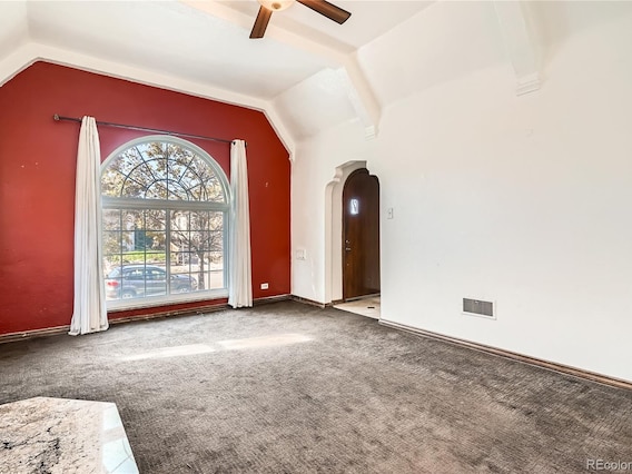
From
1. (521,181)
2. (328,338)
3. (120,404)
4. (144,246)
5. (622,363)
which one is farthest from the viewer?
(144,246)

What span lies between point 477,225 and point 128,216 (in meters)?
4.33

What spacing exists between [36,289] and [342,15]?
443cm

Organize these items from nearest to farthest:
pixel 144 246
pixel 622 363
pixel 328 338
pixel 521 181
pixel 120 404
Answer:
pixel 120 404 < pixel 622 363 < pixel 521 181 < pixel 328 338 < pixel 144 246

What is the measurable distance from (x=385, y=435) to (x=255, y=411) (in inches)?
34.3

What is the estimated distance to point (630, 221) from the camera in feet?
9.32

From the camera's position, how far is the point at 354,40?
4013mm

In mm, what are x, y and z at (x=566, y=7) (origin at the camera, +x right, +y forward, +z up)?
(2008, 2925, 1843)

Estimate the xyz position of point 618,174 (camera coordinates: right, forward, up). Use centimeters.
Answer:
(238, 290, 50)

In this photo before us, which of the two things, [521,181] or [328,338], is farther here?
[328,338]

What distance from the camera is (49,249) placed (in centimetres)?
410

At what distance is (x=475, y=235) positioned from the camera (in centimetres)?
379

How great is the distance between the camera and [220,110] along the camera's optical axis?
17.9 ft

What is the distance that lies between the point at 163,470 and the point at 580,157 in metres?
3.77

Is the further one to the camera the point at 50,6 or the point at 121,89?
the point at 121,89

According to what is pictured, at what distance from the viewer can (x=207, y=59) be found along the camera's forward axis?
14.2 ft

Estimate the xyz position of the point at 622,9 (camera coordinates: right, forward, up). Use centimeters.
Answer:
(234, 280, 174)

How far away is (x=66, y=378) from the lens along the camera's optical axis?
2852 mm

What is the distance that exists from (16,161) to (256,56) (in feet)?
9.89

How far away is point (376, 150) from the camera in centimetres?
482

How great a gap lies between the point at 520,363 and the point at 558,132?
6.90 ft

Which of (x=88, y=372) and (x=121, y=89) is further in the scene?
(x=121, y=89)

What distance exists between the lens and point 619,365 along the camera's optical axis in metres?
2.91
